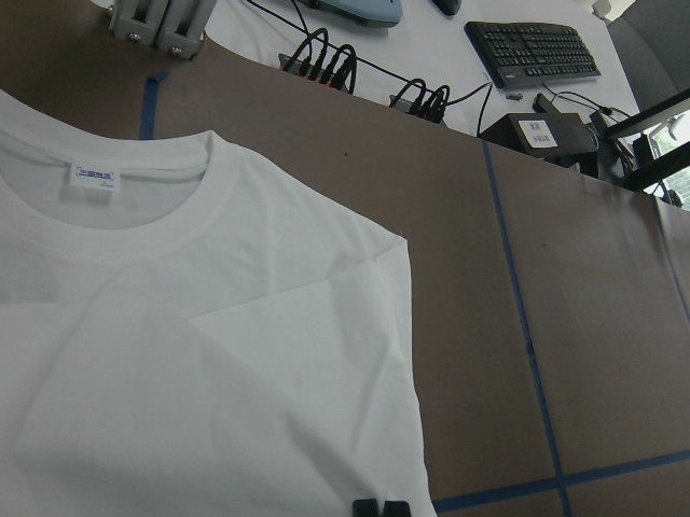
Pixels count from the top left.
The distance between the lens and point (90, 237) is 33.3 cm.
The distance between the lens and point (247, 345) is 36.4 cm.
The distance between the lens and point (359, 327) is 42.3 cm.
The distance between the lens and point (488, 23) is 95.8 cm.
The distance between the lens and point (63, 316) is 30.5 cm.
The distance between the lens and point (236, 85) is 44.8 cm.
